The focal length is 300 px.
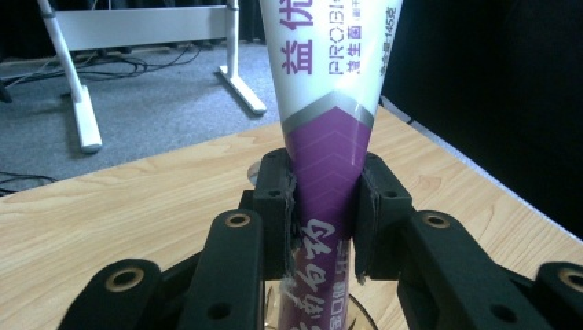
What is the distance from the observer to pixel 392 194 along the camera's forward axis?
0.08m

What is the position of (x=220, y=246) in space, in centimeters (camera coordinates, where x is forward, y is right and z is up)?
(6.3, -1.5, -1.7)

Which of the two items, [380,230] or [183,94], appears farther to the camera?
[183,94]

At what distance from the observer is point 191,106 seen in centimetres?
147.7

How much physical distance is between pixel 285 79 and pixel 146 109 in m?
1.51

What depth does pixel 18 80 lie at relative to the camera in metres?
1.43

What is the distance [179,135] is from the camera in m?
1.30

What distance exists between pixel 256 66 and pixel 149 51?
0.68 m

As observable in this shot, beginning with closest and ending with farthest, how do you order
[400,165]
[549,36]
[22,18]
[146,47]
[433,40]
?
[400,165], [549,36], [433,40], [22,18], [146,47]

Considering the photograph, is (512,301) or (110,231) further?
(110,231)

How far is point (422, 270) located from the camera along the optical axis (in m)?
0.06

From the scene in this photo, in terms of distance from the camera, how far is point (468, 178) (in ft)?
1.27

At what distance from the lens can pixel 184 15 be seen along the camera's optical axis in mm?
1381

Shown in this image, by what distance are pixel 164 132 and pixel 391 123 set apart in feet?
3.63

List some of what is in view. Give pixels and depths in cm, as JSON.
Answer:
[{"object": "white-and-purple tube", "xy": [330, 103], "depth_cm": 8.0}]

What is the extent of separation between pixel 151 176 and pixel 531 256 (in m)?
0.40

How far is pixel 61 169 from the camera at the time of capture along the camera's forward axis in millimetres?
1078

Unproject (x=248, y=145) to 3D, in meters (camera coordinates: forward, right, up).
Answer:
(0.376, -0.055, 0.025)
